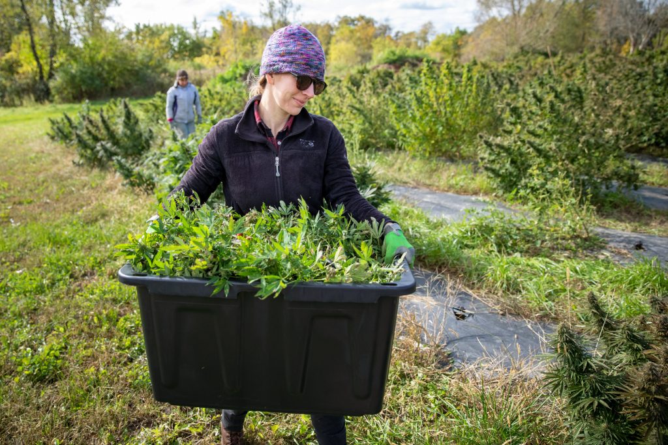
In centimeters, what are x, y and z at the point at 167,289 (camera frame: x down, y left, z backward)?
(17, 43, -117)

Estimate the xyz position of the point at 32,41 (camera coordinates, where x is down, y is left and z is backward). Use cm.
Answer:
(-1031, 1712, -2569)

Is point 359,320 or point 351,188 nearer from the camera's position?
point 359,320

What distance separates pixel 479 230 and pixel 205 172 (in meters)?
3.12

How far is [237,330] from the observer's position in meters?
1.25

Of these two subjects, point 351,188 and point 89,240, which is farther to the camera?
point 89,240

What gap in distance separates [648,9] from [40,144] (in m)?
27.3

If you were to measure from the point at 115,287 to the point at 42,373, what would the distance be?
99 cm

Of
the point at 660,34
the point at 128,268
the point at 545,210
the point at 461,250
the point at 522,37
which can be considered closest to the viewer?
the point at 128,268

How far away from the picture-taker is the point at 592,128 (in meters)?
5.37

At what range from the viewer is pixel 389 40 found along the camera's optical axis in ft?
132

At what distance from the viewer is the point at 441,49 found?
131 feet

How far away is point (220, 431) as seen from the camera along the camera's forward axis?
2184 millimetres

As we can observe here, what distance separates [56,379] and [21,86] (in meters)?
28.0

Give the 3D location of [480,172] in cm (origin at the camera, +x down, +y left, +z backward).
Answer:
(-77, -227, -700)

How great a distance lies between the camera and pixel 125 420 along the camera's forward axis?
2.22 meters

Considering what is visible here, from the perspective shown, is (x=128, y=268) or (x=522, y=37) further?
(x=522, y=37)

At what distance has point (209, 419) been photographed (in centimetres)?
225

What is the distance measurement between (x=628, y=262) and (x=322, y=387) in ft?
11.8

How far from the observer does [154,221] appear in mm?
1292

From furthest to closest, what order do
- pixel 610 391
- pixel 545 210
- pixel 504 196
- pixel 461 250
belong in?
pixel 504 196 → pixel 545 210 → pixel 461 250 → pixel 610 391

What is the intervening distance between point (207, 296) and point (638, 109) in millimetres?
8473

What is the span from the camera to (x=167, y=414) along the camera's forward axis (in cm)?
229
